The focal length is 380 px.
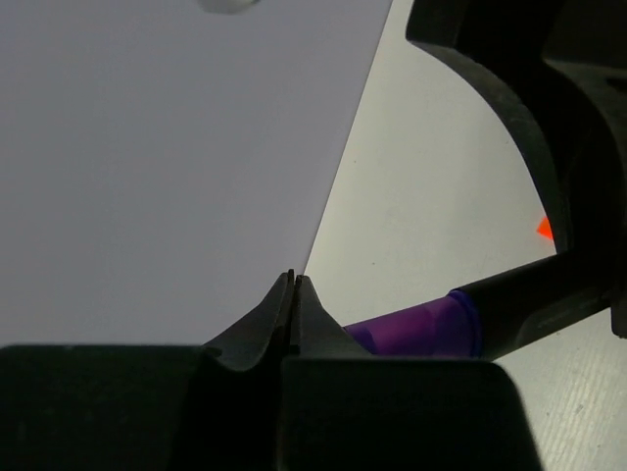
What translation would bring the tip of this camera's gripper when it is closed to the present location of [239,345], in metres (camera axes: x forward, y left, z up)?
(-0.069, 0.009, -0.005)

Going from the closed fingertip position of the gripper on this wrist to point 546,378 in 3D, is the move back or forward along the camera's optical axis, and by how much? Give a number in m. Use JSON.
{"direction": "forward", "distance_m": 0.273}

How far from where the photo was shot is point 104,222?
489mm

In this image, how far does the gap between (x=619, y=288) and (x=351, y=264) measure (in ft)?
1.77

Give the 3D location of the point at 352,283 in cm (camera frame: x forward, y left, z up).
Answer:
(64.1, -6.7, -7.5)

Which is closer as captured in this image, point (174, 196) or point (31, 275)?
point (31, 275)

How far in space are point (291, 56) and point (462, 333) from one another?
0.59 metres

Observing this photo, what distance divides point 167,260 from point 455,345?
522 mm

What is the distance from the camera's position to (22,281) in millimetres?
448

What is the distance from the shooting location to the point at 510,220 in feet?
1.57

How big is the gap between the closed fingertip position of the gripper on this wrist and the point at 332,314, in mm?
523

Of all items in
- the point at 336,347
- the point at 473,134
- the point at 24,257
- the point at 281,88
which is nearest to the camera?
the point at 336,347

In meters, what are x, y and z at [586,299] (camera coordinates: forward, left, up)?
(0.110, -0.080, -0.018)

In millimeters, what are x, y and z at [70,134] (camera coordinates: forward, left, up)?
(441, 281, 120)

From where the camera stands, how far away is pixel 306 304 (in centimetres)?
10.8

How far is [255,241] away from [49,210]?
0.29m

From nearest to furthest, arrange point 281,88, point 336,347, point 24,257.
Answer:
point 336,347 < point 24,257 < point 281,88

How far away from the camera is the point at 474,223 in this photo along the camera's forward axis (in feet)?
1.68

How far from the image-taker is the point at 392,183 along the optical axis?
0.62 m

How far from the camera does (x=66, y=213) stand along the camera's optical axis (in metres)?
0.46

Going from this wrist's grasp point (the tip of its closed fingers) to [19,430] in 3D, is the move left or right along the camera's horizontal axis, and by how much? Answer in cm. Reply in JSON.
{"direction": "left", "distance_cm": 1.8}

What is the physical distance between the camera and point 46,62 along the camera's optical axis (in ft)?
1.35

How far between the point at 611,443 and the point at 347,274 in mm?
391

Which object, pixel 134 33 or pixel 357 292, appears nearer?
pixel 134 33

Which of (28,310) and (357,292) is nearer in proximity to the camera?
(28,310)

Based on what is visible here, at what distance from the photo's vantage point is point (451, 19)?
0.253ft

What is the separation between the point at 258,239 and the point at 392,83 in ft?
1.16
